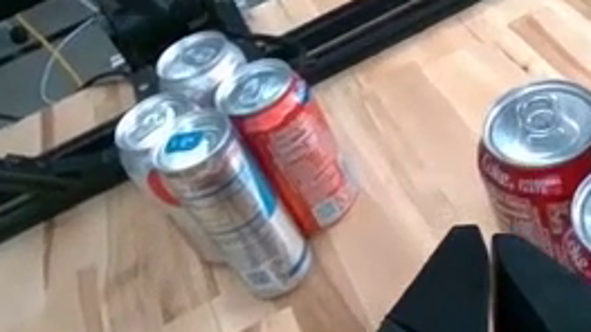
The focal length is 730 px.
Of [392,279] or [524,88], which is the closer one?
[524,88]

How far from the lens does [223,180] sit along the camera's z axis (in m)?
0.456

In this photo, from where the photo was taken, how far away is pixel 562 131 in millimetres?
298

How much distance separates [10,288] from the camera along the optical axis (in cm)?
64.4

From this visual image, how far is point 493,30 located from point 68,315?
0.421 m

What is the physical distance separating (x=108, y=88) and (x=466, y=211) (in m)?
0.453

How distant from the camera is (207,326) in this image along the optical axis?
0.531 metres

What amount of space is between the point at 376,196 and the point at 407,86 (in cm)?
12.7

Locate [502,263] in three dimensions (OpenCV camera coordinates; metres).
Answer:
(0.026, 0.012, 0.088)

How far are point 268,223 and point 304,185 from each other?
4.0cm

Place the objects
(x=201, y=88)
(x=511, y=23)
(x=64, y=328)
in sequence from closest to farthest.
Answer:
(x=201, y=88) < (x=64, y=328) < (x=511, y=23)

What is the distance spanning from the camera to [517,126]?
0.311 metres

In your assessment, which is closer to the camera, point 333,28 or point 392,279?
point 392,279

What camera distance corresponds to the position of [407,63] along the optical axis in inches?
25.70

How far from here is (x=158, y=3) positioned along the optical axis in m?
0.314

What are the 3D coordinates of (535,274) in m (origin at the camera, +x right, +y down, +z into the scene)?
(0.029, 0.013, 0.084)

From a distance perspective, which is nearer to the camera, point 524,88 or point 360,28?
point 524,88

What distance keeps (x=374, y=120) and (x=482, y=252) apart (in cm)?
52.9

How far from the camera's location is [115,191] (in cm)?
68.3

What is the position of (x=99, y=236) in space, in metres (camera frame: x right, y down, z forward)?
(-0.157, 0.058, 0.646)

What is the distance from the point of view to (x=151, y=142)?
49.0 cm

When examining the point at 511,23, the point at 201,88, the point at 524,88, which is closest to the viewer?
the point at 524,88

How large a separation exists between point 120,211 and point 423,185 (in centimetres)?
27.0
